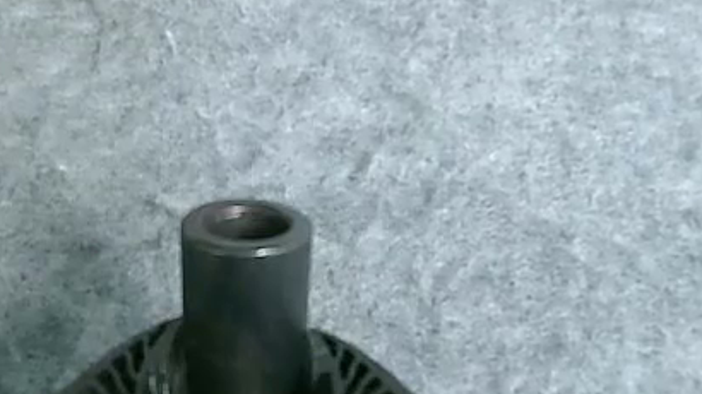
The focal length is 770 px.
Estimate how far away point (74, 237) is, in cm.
18.8
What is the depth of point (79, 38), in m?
0.219
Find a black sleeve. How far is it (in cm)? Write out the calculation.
Location: (245, 285)
Edge pixels: (187, 330), (307, 330)
Size in the image = 307 − 187 = 120 px
True size ≈ 1.8 cm
Distance from the camera = focal length × true size / size in the image = 770 × 1.8 / 120 = 11.6 cm
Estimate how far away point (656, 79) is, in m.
0.226
